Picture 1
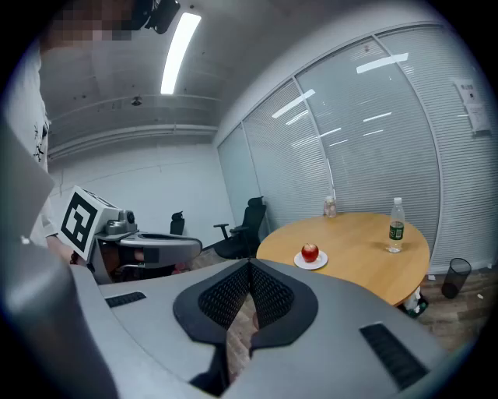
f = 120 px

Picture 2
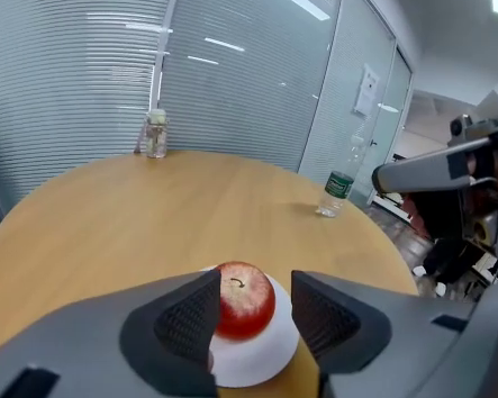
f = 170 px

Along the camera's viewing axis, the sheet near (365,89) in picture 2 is 129.8 cm out.
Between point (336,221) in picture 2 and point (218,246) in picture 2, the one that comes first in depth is point (218,246) in picture 2.
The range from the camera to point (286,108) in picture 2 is 102.9 cm.
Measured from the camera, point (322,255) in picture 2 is 29.6 cm away.
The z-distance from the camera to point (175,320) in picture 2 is 5.7 cm.
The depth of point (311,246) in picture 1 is 45.5 cm.
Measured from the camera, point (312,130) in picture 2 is 123.0 cm away.
